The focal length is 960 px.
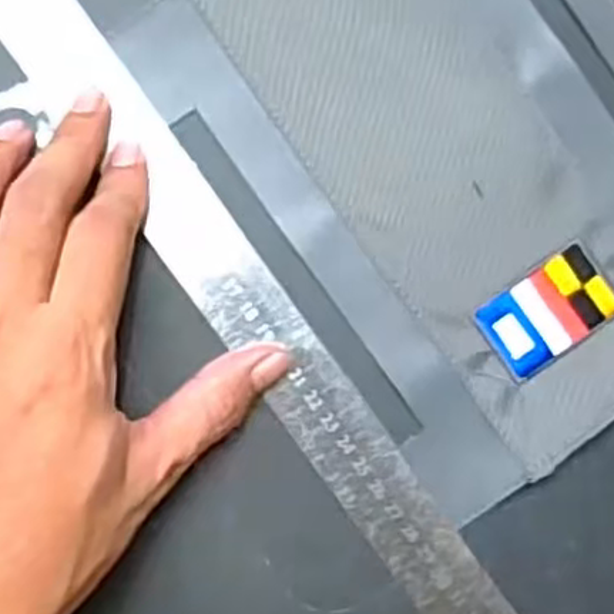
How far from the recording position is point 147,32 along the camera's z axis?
342mm

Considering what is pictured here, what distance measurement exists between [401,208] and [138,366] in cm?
11.0

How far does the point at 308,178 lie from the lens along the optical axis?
13.56 inches

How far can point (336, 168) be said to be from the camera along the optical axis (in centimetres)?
34.6

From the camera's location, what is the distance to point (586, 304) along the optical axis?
34.6 centimetres

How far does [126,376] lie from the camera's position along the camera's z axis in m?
0.346

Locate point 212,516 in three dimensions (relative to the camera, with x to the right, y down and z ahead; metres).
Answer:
(-0.033, 0.075, 0.349)

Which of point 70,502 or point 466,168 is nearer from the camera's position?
point 70,502

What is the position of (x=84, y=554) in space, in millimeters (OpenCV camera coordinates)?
(-67, 75, 294)

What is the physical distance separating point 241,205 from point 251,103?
37 millimetres

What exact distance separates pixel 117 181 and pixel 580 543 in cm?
21.2

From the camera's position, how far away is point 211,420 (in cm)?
32.4

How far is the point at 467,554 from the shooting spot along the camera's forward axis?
34.7 centimetres

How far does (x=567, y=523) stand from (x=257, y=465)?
11.6 centimetres

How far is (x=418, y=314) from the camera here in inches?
13.69

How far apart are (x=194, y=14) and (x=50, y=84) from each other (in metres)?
0.056

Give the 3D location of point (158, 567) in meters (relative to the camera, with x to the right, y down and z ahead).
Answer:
(-0.053, 0.094, 0.351)

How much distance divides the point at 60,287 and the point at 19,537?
0.075m

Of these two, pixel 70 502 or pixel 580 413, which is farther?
pixel 580 413

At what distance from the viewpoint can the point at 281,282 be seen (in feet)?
1.132
